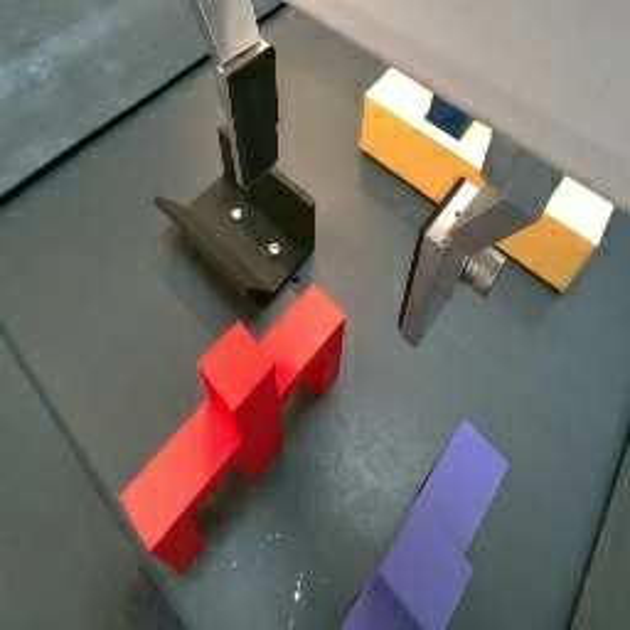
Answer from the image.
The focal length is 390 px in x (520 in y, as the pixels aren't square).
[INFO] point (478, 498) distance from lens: 21.1 cm
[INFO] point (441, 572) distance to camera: 16.6 cm
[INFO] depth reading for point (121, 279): 35.5 cm
